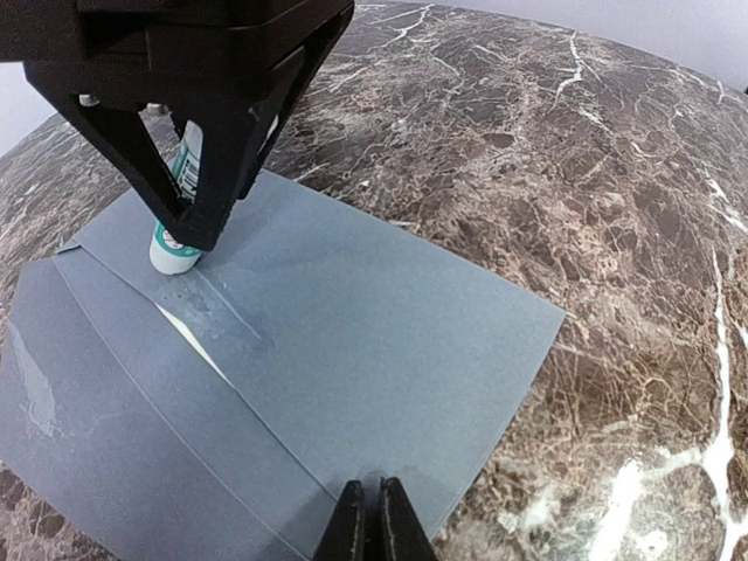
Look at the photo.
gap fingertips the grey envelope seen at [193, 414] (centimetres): 6.3
